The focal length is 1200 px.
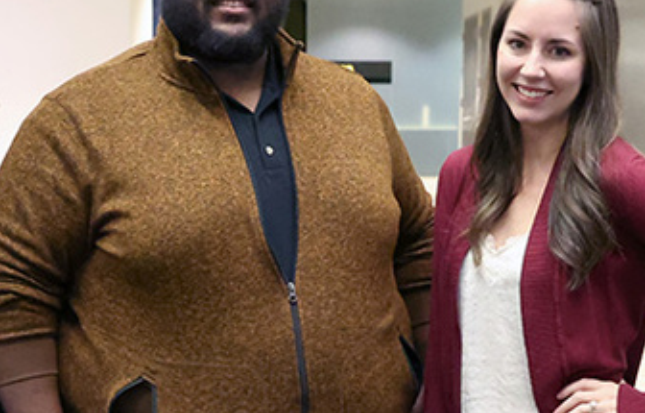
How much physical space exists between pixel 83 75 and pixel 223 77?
0.69 ft

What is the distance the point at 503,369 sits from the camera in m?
1.78

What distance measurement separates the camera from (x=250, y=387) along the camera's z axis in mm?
1637

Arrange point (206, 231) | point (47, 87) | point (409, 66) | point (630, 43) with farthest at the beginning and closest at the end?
point (409, 66) > point (630, 43) > point (47, 87) > point (206, 231)

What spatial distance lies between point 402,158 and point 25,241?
2.08 feet

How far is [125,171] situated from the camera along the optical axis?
1.63 m

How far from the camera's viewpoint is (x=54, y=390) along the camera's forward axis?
1.72 m

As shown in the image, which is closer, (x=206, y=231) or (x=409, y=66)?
(x=206, y=231)

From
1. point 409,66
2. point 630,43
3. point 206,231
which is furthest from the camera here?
point 409,66

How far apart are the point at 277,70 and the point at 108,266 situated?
40 cm

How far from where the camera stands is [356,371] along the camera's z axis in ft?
5.64

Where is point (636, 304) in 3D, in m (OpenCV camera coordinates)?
(0.46, 0.15, 1.81)

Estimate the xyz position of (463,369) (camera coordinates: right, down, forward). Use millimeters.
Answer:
(211, 245, 1808)

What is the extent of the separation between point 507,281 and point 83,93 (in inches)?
26.4

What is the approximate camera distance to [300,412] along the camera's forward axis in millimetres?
1669

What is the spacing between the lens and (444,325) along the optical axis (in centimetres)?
183

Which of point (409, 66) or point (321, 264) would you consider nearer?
point (321, 264)

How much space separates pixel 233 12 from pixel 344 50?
17801mm

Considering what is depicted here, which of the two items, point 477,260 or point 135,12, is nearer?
point 477,260

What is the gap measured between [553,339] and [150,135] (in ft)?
2.12

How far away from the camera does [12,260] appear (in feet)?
5.50

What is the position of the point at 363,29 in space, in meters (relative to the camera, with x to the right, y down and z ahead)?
(0.64, -2.79, 19.30)

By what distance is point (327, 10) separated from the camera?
62.9 ft
